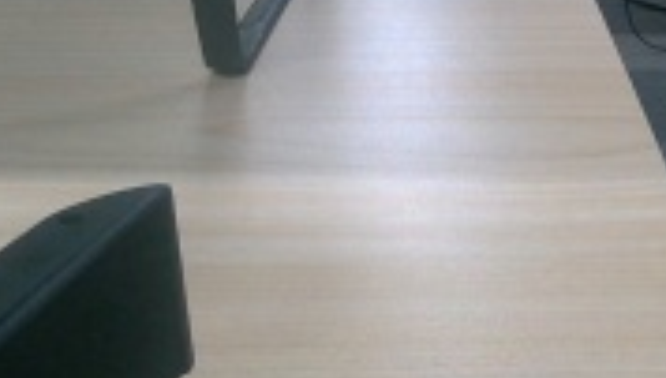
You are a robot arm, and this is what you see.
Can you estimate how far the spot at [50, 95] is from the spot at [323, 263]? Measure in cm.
About 12.4 centimetres.

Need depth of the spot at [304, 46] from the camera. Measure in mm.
About 274 millimetres.

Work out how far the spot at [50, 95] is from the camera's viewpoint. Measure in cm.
About 25.9 centimetres.

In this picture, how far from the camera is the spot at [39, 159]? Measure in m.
About 0.226 metres.

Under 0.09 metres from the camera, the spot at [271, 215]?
No.

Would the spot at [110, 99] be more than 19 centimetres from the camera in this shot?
Yes.

